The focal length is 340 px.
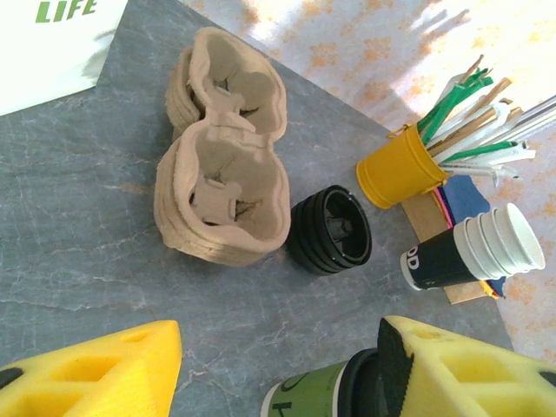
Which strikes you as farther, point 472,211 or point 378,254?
point 472,211

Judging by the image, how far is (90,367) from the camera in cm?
7.3

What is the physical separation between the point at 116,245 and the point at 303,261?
0.183 m

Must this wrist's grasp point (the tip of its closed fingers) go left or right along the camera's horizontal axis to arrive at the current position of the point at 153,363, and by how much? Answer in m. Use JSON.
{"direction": "left", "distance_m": 0.029}

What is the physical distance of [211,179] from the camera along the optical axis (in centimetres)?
30.9

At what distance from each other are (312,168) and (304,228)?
0.507 ft

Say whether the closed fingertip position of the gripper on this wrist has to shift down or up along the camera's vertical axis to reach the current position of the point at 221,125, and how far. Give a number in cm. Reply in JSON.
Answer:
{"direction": "up", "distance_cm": 10.5}

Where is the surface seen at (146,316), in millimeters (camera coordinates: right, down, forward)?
(-98, 82, 261)

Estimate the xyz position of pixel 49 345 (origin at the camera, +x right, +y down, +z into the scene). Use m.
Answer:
(-0.144, 0.087, 0.217)

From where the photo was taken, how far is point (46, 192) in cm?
25.5

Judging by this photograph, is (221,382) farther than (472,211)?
No

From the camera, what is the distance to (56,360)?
6.9 centimetres

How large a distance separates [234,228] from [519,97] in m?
0.763

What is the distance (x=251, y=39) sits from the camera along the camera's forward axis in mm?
551

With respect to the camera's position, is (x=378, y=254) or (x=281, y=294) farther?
(x=378, y=254)

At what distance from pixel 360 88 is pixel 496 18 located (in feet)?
0.775

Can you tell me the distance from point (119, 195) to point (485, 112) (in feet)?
1.465

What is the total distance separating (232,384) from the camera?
28.0 centimetres

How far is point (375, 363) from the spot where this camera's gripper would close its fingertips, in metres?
0.148

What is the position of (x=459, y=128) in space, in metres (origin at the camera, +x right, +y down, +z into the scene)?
(0.254, -0.111, 0.465)

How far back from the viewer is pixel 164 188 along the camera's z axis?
0.247 meters

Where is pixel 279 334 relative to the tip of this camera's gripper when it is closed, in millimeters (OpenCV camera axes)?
(4, 87, 236)

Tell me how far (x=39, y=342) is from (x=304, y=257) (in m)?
0.233

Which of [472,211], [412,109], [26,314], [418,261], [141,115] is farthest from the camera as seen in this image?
[412,109]

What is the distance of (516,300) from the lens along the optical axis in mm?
707

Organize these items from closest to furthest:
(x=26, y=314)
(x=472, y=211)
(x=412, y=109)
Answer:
(x=26, y=314) < (x=472, y=211) < (x=412, y=109)

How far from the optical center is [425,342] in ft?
0.241
